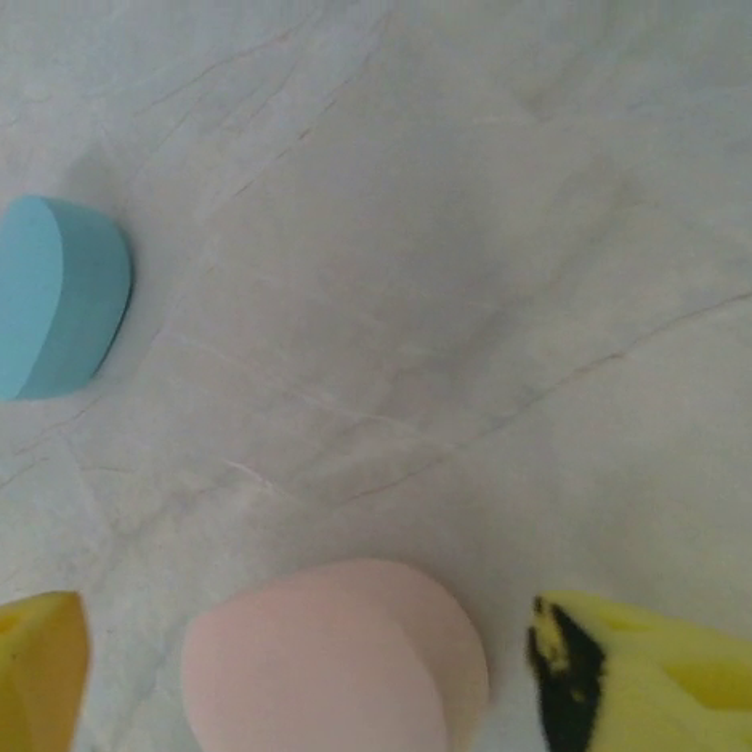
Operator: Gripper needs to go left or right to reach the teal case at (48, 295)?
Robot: left
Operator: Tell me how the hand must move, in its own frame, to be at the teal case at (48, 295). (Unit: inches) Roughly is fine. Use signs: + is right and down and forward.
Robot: -3, -1, 3
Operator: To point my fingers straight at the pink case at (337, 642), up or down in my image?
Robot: down
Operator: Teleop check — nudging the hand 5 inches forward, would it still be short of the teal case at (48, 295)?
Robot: no
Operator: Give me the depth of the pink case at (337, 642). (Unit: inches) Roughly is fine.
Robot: 4
